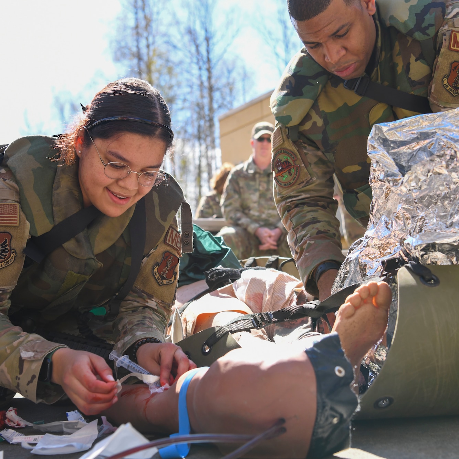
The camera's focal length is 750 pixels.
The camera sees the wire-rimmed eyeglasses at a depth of 1.36 m.
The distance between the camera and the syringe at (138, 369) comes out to 1.28 m.
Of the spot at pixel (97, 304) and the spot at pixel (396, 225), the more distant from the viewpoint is the spot at pixel (97, 304).
